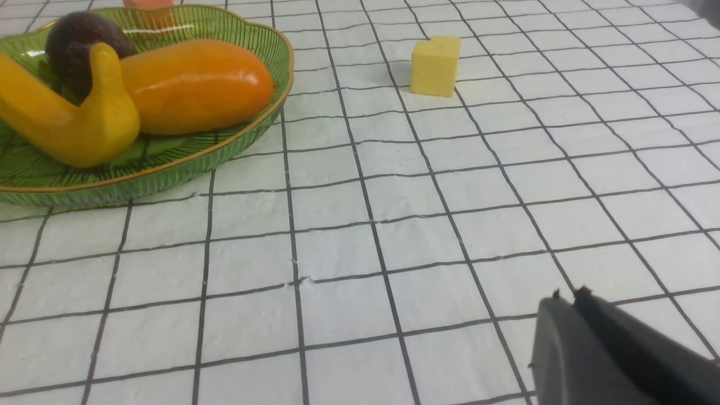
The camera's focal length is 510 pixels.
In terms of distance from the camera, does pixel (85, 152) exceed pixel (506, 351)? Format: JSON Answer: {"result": true}
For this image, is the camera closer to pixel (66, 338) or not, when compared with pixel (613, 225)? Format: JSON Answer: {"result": true}
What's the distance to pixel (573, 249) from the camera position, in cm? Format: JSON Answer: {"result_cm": 28.9}
